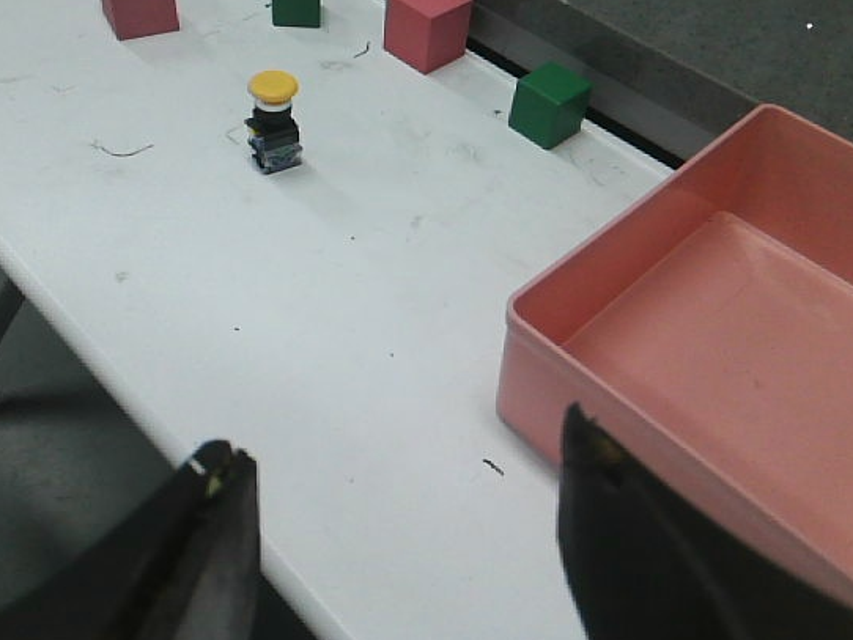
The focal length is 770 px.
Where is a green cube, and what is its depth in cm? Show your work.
Pixel: (553, 93)
Opposite edges: (530, 139), (568, 69)
Apparent span = sqrt((568 - 530)^2 + (139 - 69)^2) = 80 px
Actual span ≈ 6.6 cm
Distance = focal length * actual span / apparent span = 770 * 6.6 / 80 = 63.5 cm
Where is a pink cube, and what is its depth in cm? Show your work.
Pixel: (427, 25)
Opposite edges: (386, 19), (467, 29)
Apparent span = sqrt((467 - 386)^2 + (29 - 19)^2) = 82 px
Actual span ≈ 7.9 cm
Distance = focal length * actual span / apparent span = 770 * 7.9 / 82 = 74.2 cm
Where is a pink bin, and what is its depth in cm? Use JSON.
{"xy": [720, 327], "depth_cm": 55.8}
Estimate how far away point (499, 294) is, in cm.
57.1
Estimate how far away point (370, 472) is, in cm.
46.8
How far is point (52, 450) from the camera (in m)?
1.253
